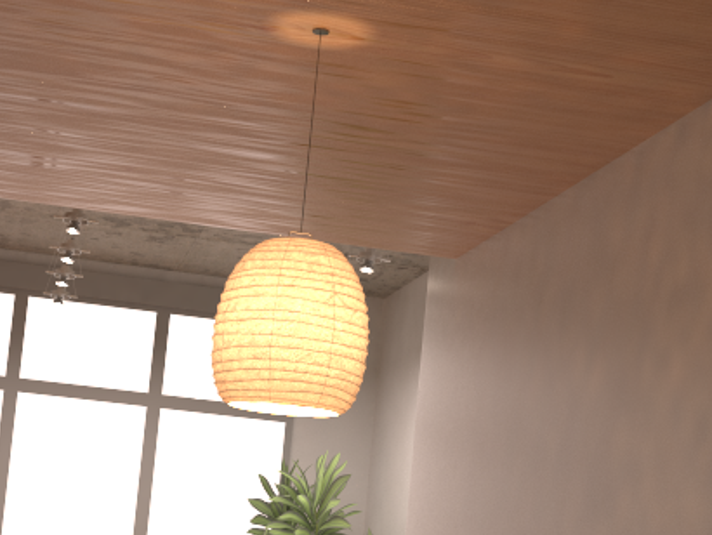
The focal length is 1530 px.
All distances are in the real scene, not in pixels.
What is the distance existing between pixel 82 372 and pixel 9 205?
1.78 meters

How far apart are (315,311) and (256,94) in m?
1.16

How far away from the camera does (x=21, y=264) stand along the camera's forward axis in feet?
35.6

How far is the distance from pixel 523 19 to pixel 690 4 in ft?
1.39

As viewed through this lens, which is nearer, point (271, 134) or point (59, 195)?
point (271, 134)

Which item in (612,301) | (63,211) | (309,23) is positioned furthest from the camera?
(63,211)

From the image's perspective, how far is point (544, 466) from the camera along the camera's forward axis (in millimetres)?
5414

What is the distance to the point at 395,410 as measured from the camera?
10.7 meters

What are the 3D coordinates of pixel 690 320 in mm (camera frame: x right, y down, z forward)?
(945, 155, 4413)

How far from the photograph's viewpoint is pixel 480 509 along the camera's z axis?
6.07 metres

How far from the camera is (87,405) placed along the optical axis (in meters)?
10.8

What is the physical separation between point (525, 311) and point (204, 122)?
1.50 metres

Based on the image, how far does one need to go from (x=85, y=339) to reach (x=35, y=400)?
0.57 m

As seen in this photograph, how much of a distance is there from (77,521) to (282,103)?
21.2 feet

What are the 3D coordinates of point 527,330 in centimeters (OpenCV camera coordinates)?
(64, 24, 582)

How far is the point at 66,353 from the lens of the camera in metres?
10.9

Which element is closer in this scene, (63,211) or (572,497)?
(572,497)

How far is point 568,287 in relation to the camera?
5.44 meters

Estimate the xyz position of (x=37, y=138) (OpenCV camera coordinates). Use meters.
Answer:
(-1.15, -0.46, 5.54)

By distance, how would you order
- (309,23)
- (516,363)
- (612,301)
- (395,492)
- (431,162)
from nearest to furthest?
(309,23) → (612,301) → (431,162) → (516,363) → (395,492)

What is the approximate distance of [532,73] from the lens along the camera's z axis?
442 centimetres

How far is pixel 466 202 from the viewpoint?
5.92 metres

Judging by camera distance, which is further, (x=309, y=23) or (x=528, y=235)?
(x=528, y=235)
